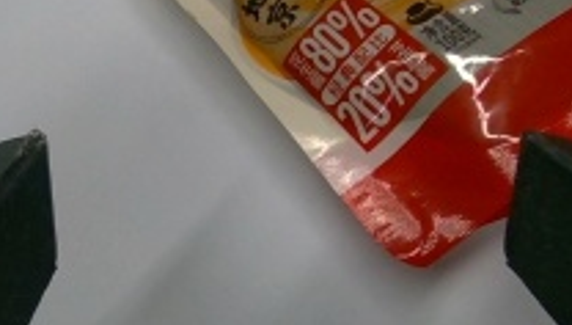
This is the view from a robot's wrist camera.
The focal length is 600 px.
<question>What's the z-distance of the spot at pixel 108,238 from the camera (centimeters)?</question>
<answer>Roughly 13.4 cm.</answer>
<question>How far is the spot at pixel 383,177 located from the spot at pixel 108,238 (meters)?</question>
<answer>It comes to 0.063 m.</answer>
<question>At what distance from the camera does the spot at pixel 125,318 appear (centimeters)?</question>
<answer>Approximately 12.6 cm.</answer>
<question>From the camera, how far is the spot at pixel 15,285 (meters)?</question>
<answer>Its depth is about 0.080 m.</answer>
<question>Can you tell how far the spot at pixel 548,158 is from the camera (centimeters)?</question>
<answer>It's about 8.7 cm away.</answer>
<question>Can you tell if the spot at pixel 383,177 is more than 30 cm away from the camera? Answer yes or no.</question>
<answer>No</answer>
